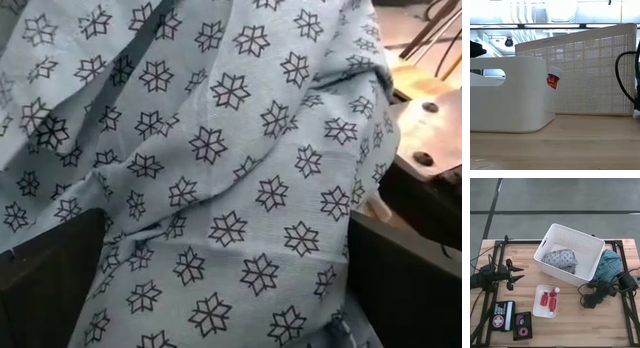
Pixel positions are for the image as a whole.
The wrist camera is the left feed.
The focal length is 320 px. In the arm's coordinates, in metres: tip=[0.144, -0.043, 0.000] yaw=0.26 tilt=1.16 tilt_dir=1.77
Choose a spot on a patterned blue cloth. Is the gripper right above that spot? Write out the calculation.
Patterned blue cloth: at (205, 145)
Where the gripper would land: (225, 228)
Error right in the image: about -0.011 m
Error up in the image: about 0.009 m
Image right, in the arm's axes = (cos(yaw), sin(yaw)) = (cos(0.26), sin(0.26)) = (0.966, 0.257)
Image up, in the arm's axes = (-sin(yaw), cos(yaw)) = (-0.257, 0.966)
Move = error right * image right + error up * image up = -0.011 * (0.966, 0.257) + 0.009 * (-0.257, 0.966) = (-0.013, 0.006) m
Goal = tip + move = (0.144, -0.043) + (-0.013, 0.006) = (0.131, -0.037) m
Distance to move = sqrt((-0.013)^2 + 0.006^2) = 0.014 m
Lined up (within 0.02 m)? 0.014 < 0.02, so yes
